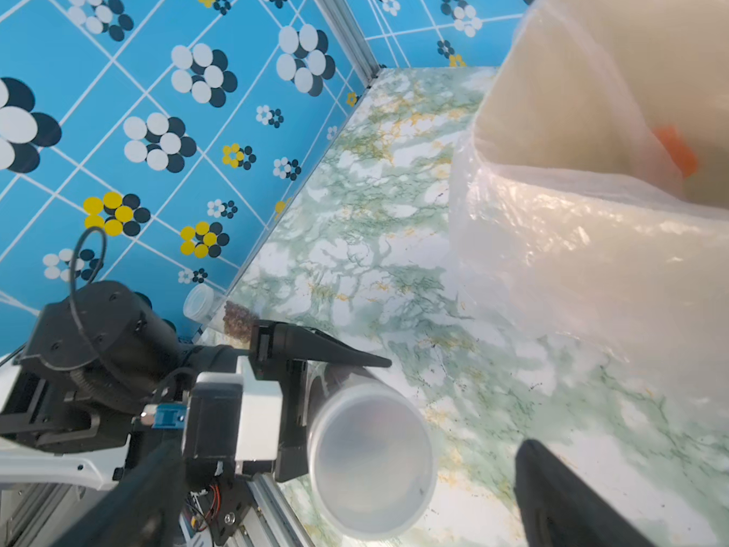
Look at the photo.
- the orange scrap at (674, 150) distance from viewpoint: 31.5 cm
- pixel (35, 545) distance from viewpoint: 64.7 cm
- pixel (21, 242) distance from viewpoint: 52.9 cm
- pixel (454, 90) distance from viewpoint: 65.1 cm
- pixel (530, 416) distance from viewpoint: 38.1 cm
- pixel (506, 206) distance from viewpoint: 19.4 cm
